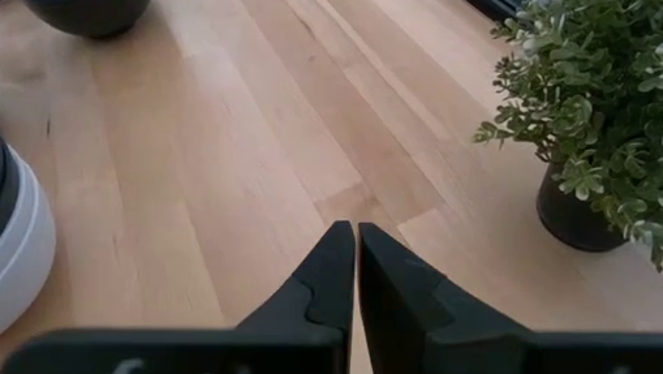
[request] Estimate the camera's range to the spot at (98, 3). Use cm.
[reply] About 41.7 centimetres.
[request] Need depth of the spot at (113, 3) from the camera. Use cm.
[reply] About 42.7 centimetres.
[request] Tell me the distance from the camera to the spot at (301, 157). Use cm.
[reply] About 36.9 centimetres.
